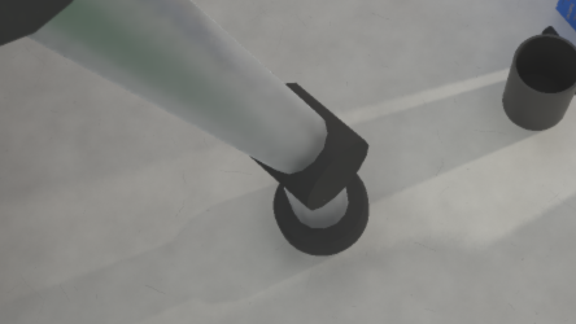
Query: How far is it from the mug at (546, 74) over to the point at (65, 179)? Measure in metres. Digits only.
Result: 0.545
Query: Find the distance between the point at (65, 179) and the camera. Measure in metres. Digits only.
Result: 0.869
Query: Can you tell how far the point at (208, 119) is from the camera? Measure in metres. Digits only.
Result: 0.449
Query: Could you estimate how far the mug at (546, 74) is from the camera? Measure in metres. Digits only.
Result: 0.830
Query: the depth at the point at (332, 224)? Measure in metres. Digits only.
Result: 0.770
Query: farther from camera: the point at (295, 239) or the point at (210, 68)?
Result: point at (295, 239)
